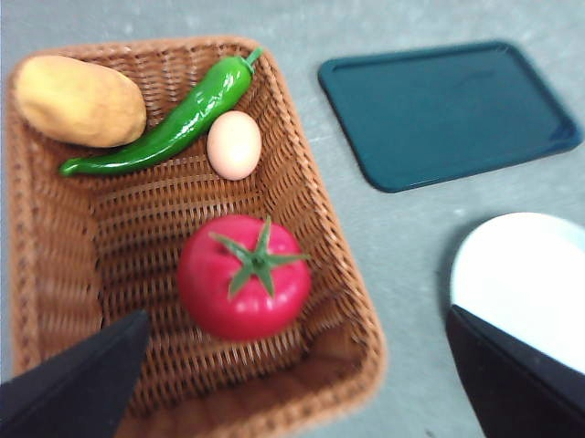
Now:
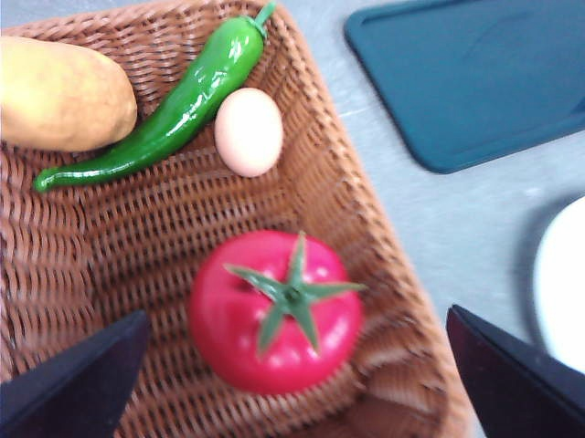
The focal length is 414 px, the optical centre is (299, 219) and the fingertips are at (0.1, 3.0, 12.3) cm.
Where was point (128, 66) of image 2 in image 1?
[141, 86]
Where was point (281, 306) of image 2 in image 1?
[249, 268]
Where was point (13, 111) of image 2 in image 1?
[56, 110]
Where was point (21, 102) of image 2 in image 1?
[64, 104]
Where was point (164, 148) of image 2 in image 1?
[165, 152]
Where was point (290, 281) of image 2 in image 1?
[257, 251]
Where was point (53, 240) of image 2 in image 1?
[70, 215]
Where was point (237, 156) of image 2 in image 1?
[223, 163]
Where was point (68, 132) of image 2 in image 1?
[94, 131]
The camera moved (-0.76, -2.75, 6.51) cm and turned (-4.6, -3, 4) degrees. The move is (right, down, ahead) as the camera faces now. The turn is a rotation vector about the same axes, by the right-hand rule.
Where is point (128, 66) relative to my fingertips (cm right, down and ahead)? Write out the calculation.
In image 1: (141, 86)
Lens distortion: small
Without the rotation = (141, 86) rotated by (4.6, 3, -4) degrees = (151, 62)
Parallax in x = 151 − 128 = 23 px
Pixels from centre = 151 − 299 = -148 px
Depth = (focal length × move right − pixels from centre × move ahead) ÷ parallax = (414 × (-0.76) − (-148) × 6.51) ÷ 23 = (-314.64 − (-963.48)) ÷ 23 = 648.84 ÷ 23 = 28.2 cm
Right of the camera = (x − centre x) × depth ÷ focal length = (128 − 299) × 28.2 ÷ 414 = -11.6 cm
Down from the camera = (y − centre y) × depth ÷ focal length = (66 − 219) × 28.2 ÷ 414 = -10.4 cm
Offset = (right, down, depth) − fingertips = (-11.6, -10.4, 28.2) − (0.1, 3.0, 12.3) = (-11.7, -13.4, 15.9) cm
Between the fingers? no
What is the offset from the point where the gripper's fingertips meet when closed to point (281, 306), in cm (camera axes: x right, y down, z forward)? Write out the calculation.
In image 1: (249, 268)
Lens distortion: small
Without the rotation = (249, 268) rotated by (4.6, 3, -4) degrees = (273, 237)
Parallax in y = 237 − 306 = -69 px
Pixels from centre = 237 − 219 = 18 px
Depth = (focal length × move down − pixels from centre × move ahead) ÷ parallax = (414 × (-2.75) − 18 × 6.51) ÷ (-69) = (-1138.5 − 117.18) ÷ (-69) = -1255.68 ÷ (-69) = 18.2 cm
Right of the camera = (x − centre x) × depth ÷ focal length = (281 − 299) × 18.2 ÷ 414 = -0.8 cm
Down from the camera = (y − centre y) × depth ÷ focal length = (306 − 219) × 18.2 ÷ 414 = 3.8 cm
Offset = (right, down, depth) − fingertips = (-0.8, 3.8, 18.2) − (0.1, 3.0, 12.3) = (-0.9, 0.8, 5.9) cm
Between the fingers? no
